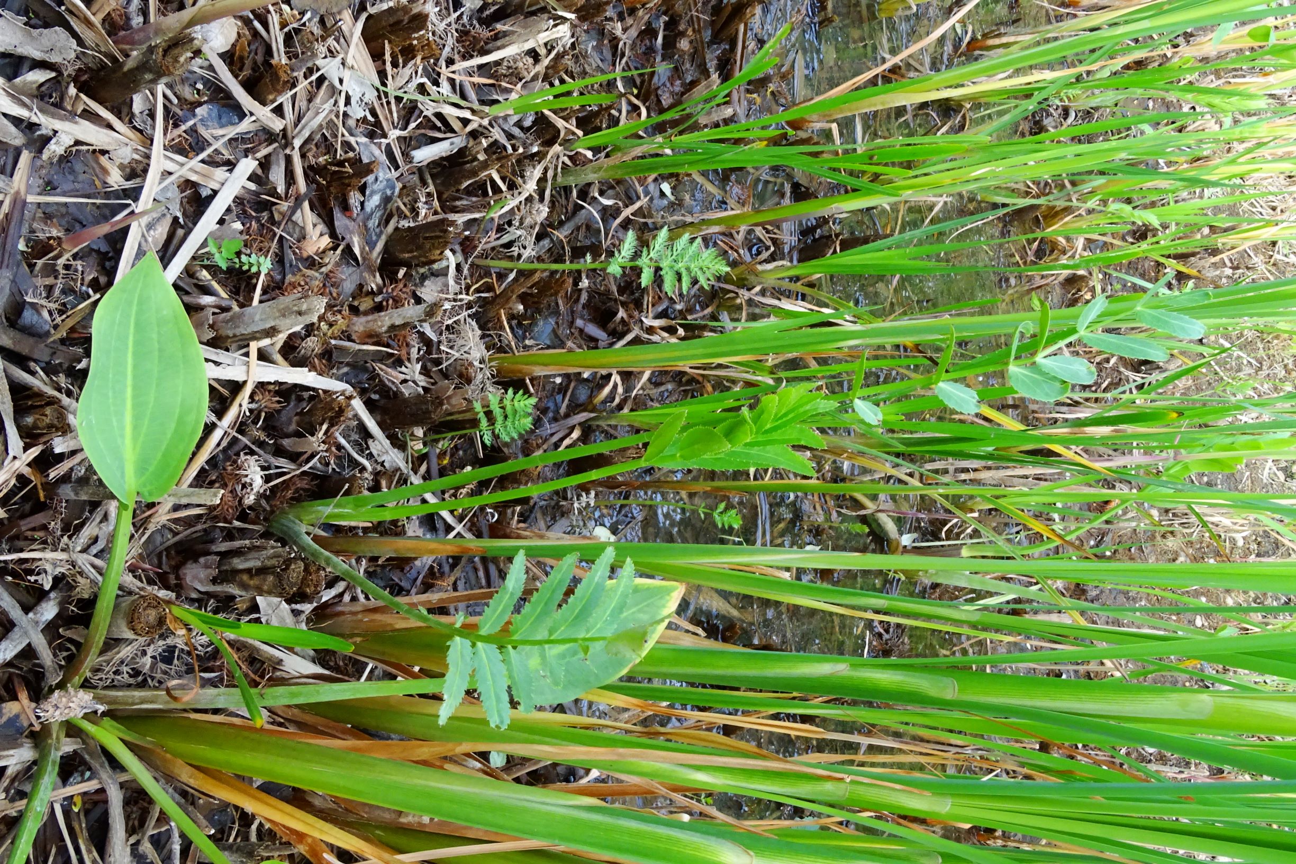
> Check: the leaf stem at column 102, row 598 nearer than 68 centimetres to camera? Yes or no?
yes
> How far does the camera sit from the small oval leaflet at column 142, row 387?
34.1 centimetres
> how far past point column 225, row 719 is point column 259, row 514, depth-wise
6.5 centimetres
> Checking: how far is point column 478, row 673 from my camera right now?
32.1 centimetres
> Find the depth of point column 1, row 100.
37.9 centimetres
